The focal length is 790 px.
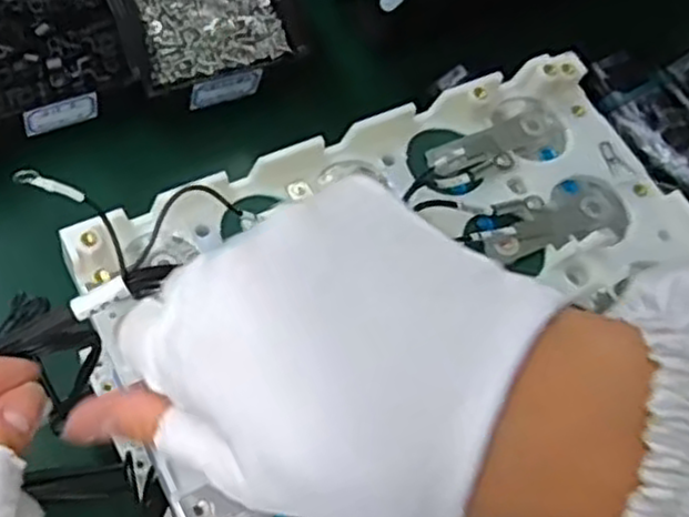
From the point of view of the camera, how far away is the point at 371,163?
0.33 m

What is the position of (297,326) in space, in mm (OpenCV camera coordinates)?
(-13, 17, 205)

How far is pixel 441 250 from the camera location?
0.22m

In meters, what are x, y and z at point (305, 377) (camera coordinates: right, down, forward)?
(-0.011, 0.030, 0.203)

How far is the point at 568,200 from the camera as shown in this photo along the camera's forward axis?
34.6 centimetres

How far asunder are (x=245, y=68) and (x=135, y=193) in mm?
101

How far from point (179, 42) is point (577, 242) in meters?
0.26

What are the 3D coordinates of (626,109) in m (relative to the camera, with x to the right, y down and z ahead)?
(0.165, -0.092, 0.544)

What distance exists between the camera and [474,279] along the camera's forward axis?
0.22 m

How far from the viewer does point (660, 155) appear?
52.9cm

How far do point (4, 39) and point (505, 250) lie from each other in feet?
1.00

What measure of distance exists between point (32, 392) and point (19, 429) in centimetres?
1.4

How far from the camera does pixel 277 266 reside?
0.21 metres

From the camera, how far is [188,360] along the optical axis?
0.20 metres

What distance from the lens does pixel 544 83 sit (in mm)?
360

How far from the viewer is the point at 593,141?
1.194 feet
